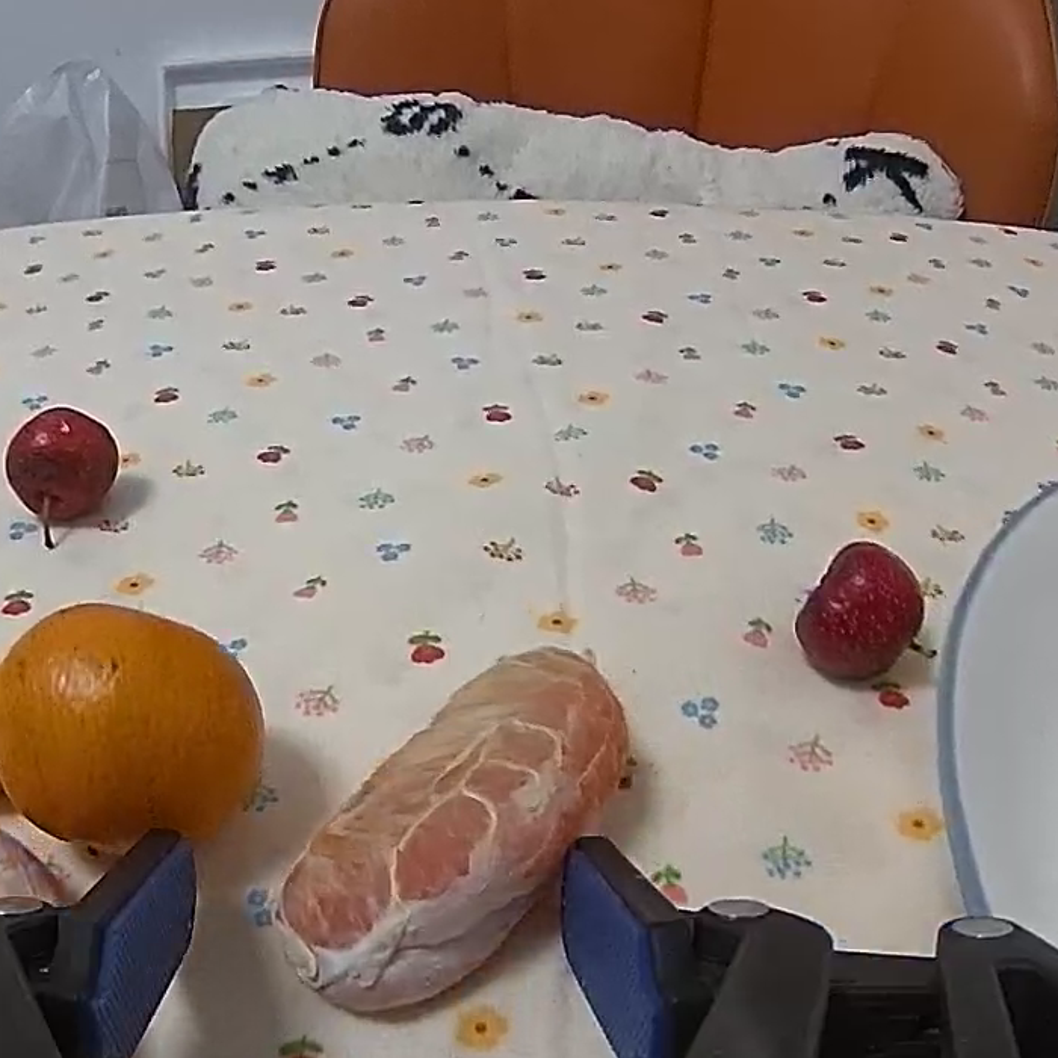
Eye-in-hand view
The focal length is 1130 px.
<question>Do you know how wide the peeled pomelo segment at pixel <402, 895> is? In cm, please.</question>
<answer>2.9cm</answer>
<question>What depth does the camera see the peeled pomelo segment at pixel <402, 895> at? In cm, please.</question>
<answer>14.6cm</answer>
